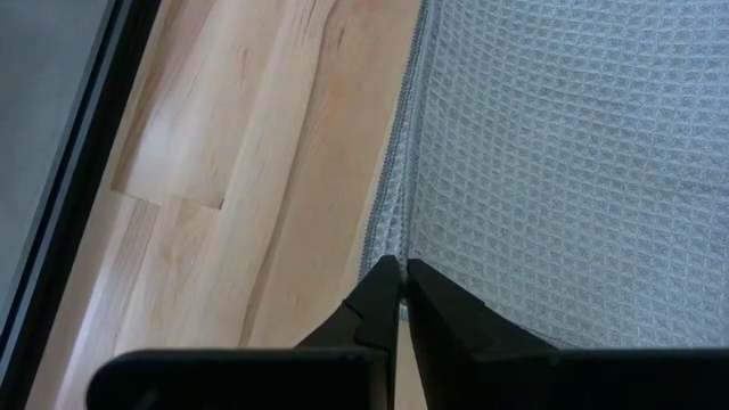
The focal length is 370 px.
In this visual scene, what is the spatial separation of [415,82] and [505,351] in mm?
177

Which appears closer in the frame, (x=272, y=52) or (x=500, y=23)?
(x=500, y=23)

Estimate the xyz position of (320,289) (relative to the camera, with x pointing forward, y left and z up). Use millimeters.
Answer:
(214, 27, -47)

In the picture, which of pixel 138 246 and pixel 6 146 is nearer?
pixel 138 246

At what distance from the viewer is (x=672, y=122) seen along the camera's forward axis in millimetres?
178

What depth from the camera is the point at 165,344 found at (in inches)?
9.05

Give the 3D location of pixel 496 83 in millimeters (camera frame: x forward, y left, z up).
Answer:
(200, -70, 68)

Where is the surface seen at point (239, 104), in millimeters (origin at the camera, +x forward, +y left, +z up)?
(237, 83, 68)

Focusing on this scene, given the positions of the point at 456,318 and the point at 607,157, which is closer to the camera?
the point at 456,318

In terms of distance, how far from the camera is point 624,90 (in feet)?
0.61

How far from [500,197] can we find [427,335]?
128mm

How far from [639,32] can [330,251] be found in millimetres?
200

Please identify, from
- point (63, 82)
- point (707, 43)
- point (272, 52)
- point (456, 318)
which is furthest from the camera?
point (63, 82)

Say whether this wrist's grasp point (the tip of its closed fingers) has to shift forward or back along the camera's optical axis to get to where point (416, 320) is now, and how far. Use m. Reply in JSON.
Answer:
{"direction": "back", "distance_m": 0.018}

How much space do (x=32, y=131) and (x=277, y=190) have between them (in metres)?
0.20

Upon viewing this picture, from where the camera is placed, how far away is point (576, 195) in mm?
185

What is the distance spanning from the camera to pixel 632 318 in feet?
0.56

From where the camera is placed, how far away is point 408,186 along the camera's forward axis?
0.20 meters

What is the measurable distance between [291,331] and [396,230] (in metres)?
0.09

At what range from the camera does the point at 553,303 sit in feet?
0.59

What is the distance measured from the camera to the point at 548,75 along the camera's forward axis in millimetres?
195

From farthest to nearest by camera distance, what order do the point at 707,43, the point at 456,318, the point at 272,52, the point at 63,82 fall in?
the point at 63,82, the point at 272,52, the point at 707,43, the point at 456,318

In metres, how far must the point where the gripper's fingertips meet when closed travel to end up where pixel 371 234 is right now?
0.10

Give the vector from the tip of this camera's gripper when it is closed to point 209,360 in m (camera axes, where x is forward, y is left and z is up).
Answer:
(-0.074, 0.025, 0.004)

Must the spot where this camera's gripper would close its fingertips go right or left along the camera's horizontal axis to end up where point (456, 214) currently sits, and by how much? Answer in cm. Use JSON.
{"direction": "right", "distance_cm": 3.6}

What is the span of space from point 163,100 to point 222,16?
0.229ft

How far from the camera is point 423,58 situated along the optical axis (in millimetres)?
206
